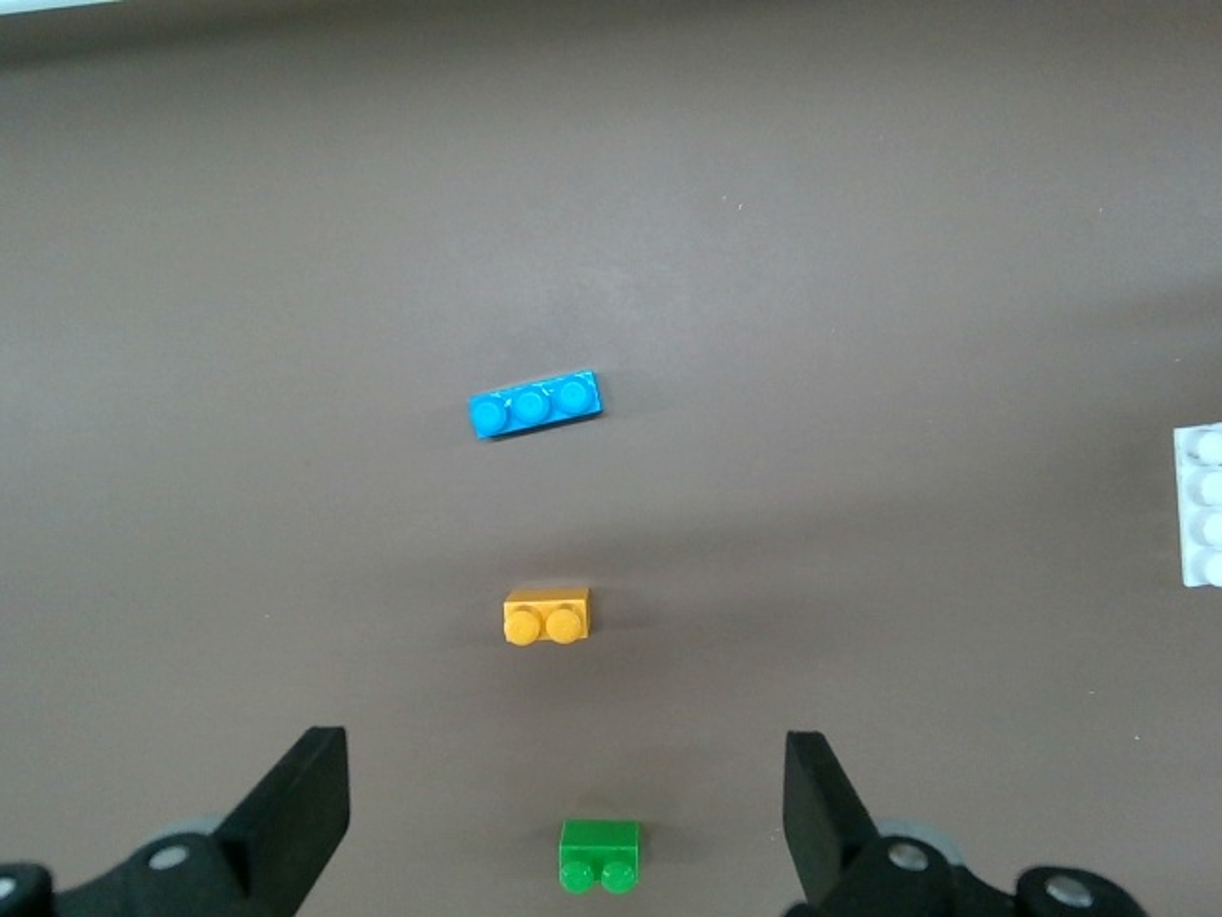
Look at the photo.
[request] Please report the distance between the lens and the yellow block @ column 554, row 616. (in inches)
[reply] 21.7 in
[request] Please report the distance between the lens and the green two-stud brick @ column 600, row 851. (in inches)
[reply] 22.9 in
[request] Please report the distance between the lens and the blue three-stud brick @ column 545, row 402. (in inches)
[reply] 21.2 in
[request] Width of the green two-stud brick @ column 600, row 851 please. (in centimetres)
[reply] 6.2 cm
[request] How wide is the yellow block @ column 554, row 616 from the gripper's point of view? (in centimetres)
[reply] 3.8 cm
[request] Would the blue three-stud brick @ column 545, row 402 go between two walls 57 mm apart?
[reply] Yes
